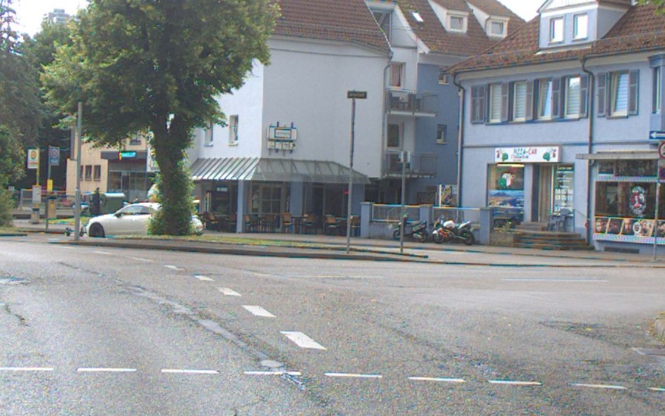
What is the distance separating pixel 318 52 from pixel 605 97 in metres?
15.2

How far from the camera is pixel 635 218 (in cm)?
4633

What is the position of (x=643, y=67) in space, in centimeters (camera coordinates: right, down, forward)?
(1156, -499, 4618)

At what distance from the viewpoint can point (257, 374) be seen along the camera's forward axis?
33.7 ft

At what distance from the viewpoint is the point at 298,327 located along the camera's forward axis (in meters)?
13.9

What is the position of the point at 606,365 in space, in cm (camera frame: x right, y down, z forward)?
(265, 145, 1205)

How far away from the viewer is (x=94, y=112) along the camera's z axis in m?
38.2

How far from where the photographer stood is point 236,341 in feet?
40.8

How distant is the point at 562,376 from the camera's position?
11.1 meters

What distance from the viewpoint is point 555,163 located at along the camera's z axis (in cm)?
5048

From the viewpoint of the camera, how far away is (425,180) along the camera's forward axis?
6146 cm

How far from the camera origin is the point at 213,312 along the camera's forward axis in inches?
606

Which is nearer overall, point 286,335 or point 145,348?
point 145,348

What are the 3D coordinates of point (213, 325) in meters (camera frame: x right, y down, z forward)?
(-1.35, 1.27, 13.77)

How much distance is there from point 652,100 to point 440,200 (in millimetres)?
11244

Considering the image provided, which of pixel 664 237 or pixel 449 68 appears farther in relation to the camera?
pixel 449 68

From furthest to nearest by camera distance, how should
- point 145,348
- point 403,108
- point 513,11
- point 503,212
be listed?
point 513,11
point 403,108
point 503,212
point 145,348

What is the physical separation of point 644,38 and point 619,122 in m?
3.12

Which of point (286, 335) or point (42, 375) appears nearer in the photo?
point (42, 375)

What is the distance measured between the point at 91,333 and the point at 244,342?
5.36 feet

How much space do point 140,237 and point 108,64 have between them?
529 centimetres

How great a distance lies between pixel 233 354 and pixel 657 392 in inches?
150

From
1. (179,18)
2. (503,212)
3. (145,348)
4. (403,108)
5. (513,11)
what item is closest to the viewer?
(145,348)
